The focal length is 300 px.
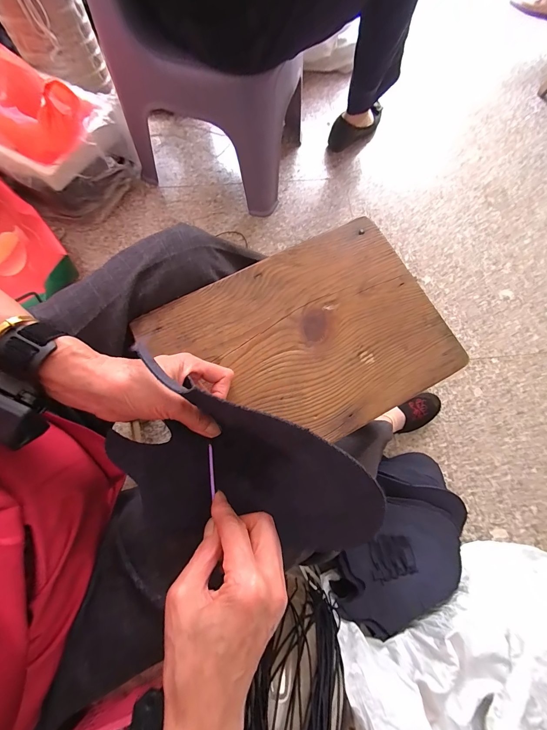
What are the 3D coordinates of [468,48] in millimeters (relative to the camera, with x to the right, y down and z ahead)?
(719, -1167, 1113)

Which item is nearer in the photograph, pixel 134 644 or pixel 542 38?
pixel 134 644

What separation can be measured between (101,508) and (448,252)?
3.327 ft

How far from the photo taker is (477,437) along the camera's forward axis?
2.455 ft

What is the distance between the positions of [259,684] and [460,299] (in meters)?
0.913

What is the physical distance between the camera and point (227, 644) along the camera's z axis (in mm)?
189

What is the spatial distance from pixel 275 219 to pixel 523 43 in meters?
1.206

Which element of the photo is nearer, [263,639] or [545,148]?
[263,639]

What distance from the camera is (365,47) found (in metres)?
0.731

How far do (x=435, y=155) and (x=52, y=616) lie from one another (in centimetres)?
137.0

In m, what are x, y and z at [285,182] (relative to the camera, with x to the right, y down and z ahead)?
(0.037, -0.556, 0.923)

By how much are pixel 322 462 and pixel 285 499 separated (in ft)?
0.168

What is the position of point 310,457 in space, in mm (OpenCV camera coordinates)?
(38, 94, 305)

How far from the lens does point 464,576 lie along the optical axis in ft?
1.839

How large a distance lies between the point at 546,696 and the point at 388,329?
1.886ft

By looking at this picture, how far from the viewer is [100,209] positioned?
0.812 m

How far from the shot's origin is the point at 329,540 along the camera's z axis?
29.1 centimetres

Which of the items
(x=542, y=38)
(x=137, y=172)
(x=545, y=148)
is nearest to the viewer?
(x=137, y=172)

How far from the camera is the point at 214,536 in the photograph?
0.829 ft

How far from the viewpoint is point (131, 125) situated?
752 mm

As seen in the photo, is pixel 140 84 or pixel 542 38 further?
pixel 542 38

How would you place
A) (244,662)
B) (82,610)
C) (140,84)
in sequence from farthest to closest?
(140,84)
(82,610)
(244,662)

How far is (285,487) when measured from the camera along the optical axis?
0.300 metres
